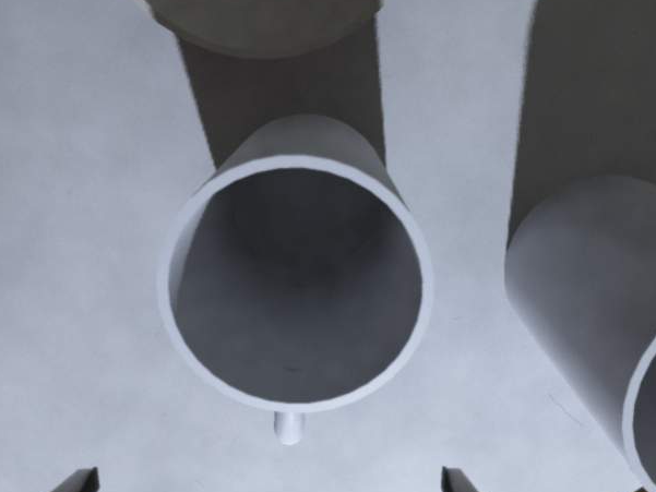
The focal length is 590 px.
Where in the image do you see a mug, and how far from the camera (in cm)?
(296,273), 26.3 cm

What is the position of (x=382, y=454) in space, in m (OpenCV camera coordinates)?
(0.028, 0.109, 0.305)

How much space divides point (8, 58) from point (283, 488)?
0.242 m

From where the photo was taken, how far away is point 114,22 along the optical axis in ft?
0.787

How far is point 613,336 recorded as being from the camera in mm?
175

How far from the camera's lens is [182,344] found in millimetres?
158

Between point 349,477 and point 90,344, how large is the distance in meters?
0.149

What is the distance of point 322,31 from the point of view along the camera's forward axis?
0.221 metres

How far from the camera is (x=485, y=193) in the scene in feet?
0.862

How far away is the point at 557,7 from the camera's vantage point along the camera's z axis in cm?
23.9

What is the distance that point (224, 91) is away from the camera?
249mm

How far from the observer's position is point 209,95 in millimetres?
249

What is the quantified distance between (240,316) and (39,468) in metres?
0.183

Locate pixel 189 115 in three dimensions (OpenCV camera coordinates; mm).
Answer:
(-59, -56, 251)

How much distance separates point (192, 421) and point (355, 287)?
0.127m
